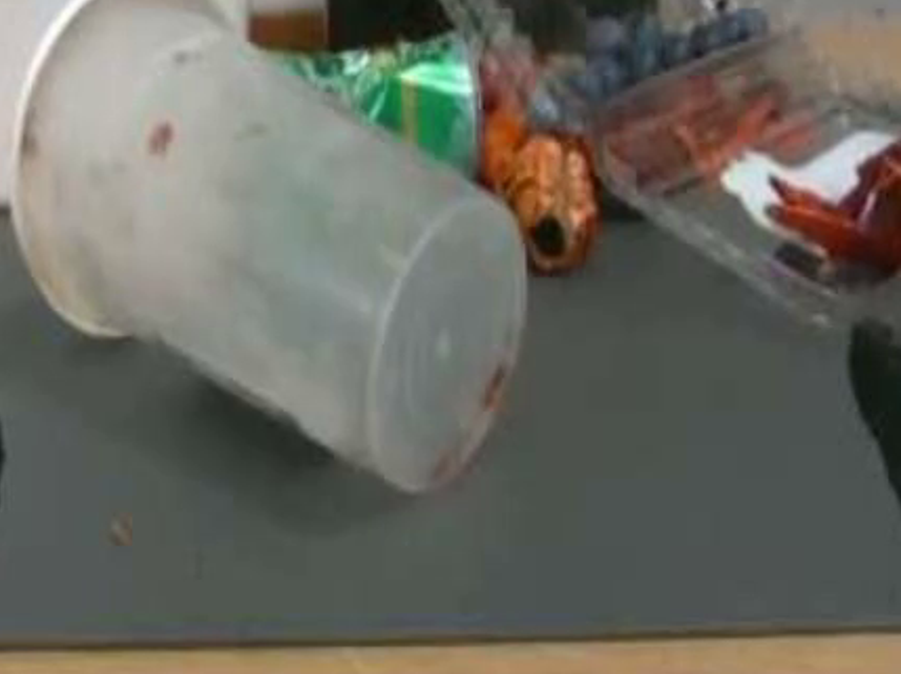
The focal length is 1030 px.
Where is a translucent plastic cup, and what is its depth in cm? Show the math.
Location: (211, 213)
Endpoints: (23, 100), (517, 347)
Size in the image = sqrt((517 - 23)**2 + (347 - 100)**2) = 552 px
Actual size ~ 15.1 cm
Distance = focal length * actual size / size in the image = 1030 * 15.1 / 552 = 28.2 cm
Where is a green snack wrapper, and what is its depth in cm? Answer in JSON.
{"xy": [414, 87], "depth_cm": 39.9}
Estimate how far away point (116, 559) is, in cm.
23.7
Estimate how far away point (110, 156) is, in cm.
28.0
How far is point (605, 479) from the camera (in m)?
0.26
